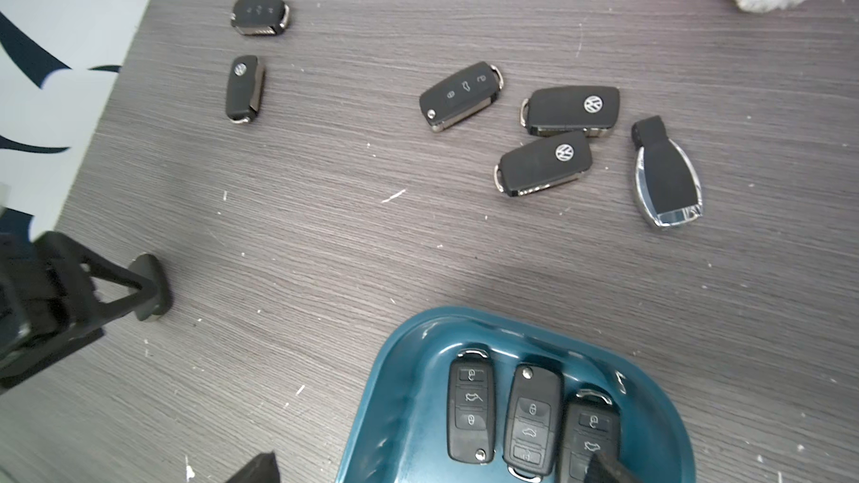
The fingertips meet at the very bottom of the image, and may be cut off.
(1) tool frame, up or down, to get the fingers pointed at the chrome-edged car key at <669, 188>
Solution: up
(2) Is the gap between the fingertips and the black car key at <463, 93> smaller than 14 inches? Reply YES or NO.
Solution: YES
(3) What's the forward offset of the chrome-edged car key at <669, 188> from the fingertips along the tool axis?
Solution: roughly 154 millimetres
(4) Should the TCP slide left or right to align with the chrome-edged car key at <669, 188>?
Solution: right
